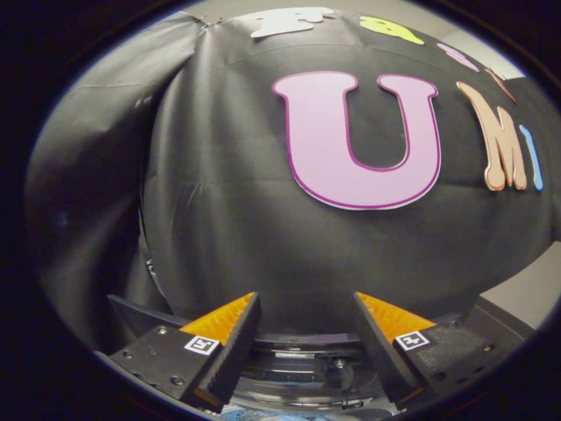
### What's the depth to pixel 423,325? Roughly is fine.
0.07 meters

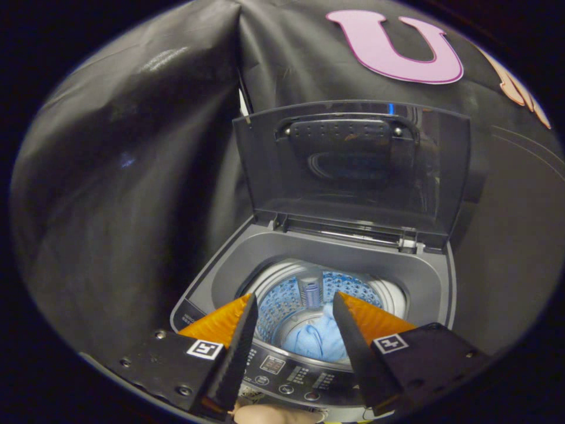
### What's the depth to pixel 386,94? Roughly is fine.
0.29 meters

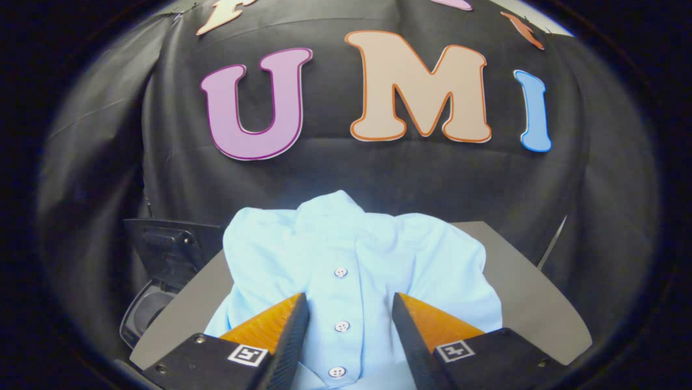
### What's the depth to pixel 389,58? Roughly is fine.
0.37 meters

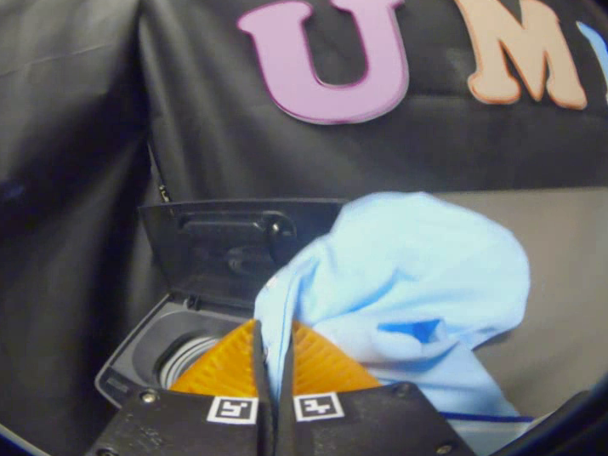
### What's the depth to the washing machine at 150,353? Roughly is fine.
0.39 meters

